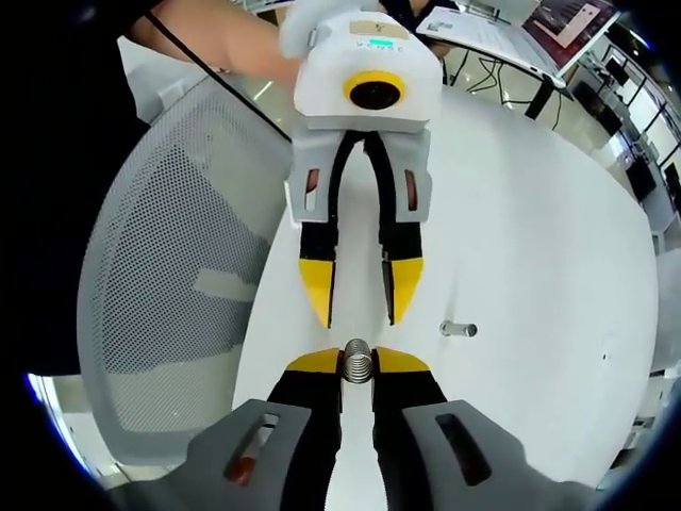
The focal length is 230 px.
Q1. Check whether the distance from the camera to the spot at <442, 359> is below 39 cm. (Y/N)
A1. Y

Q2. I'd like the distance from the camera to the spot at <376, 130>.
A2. 11.9 cm

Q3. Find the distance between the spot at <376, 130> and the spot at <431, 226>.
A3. 15.7 cm

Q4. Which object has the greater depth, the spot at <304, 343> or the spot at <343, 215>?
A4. the spot at <343, 215>

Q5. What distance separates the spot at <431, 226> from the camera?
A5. 24.9 cm

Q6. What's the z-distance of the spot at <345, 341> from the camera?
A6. 21.4 cm

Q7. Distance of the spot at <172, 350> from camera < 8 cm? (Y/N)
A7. N

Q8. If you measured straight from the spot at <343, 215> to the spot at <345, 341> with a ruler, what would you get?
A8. 13.8 cm

